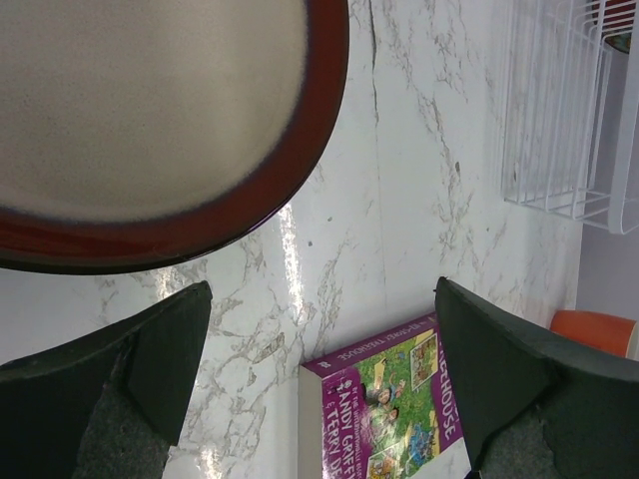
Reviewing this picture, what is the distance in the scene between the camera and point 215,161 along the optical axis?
0.547 ft

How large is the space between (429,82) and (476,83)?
0.256ft

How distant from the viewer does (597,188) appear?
66.2 cm

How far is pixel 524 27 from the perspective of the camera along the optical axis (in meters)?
0.414

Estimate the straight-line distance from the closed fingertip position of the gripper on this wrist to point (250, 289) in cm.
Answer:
9.3

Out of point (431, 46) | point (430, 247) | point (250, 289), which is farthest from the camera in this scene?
point (430, 247)

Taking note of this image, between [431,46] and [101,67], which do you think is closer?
[101,67]

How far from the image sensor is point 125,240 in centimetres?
13.2

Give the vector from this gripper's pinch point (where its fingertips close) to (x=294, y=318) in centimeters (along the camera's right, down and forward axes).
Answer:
(-1.9, 3.3, 10.8)

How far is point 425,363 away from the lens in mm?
330

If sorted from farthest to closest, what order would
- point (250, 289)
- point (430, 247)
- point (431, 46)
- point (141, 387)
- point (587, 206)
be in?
1. point (587, 206)
2. point (430, 247)
3. point (431, 46)
4. point (250, 289)
5. point (141, 387)

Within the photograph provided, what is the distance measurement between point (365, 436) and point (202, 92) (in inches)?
10.01

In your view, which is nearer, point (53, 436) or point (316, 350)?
point (53, 436)

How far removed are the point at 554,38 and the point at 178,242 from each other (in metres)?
0.527

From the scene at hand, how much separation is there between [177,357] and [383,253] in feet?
0.704

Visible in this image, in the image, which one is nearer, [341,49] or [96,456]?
[96,456]

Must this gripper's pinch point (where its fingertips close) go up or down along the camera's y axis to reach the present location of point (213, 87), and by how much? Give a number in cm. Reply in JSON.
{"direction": "up", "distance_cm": 8.5}

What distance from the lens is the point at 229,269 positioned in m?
0.220

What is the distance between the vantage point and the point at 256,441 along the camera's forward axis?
0.823 ft

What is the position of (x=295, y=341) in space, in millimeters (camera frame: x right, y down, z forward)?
(-20, 67, 261)

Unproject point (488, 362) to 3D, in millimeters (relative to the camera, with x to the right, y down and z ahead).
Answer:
(42, 31, 99)

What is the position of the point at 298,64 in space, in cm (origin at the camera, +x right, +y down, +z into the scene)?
(-1.3, -8.3, 18.4)

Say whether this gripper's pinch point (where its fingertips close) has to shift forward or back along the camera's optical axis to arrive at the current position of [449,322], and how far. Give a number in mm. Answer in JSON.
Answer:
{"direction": "back", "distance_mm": 18}

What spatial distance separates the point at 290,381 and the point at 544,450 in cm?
20.7

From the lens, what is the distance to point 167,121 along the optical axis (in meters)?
0.161

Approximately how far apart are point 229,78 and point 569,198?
590 mm

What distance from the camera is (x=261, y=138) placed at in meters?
0.176
